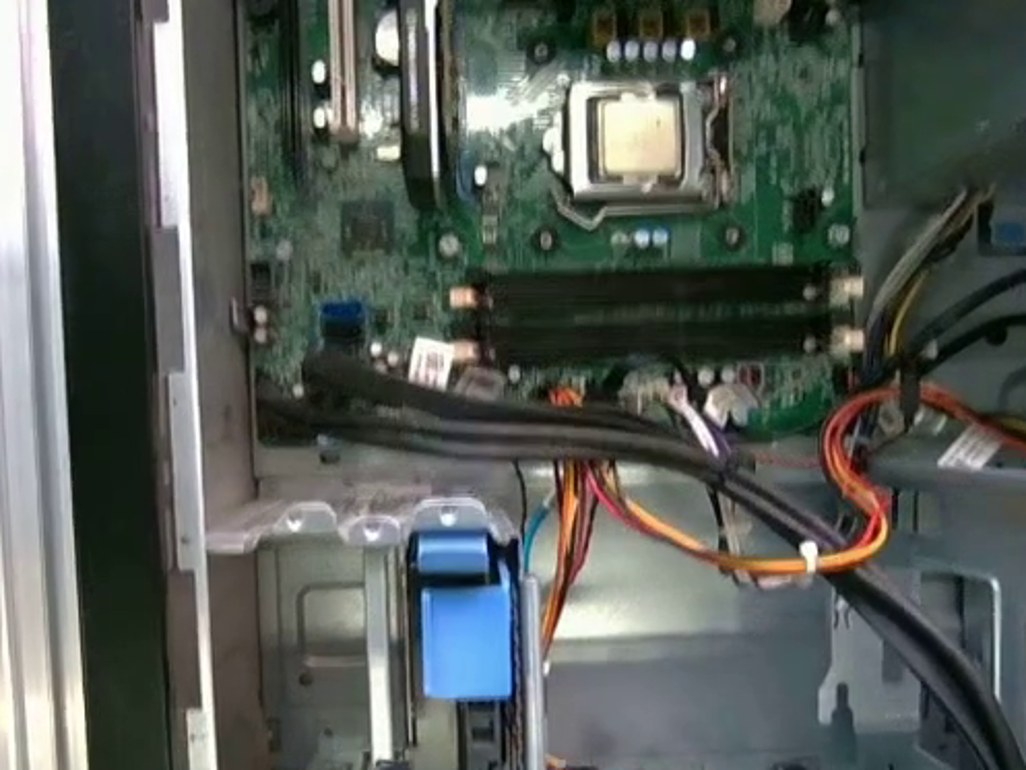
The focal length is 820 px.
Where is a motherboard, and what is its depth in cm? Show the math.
Position in the image: (531, 178)
Edge pixels: (246, 202), (853, 202)
Span in the image = 853 - 246 = 607 px
Real span ≈ 24.4 cm
Depth = focal length × real span / span in the image = 820 × 24.4 / 607 = 33.0 cm
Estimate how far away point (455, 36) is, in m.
0.323
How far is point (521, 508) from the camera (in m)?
0.290
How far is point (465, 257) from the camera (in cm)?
32.6
